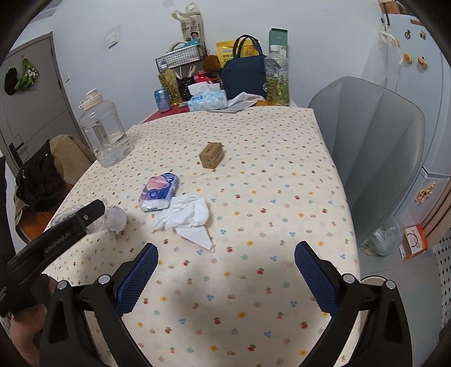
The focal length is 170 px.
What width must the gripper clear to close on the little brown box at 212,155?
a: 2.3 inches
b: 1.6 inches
b
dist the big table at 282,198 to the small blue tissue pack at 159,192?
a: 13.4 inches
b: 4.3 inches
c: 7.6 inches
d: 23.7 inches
c
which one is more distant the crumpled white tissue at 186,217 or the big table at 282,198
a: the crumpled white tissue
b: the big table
b
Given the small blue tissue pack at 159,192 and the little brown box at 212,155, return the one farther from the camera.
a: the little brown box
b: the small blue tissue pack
a
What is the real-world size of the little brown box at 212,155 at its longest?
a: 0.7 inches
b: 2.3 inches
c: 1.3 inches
b
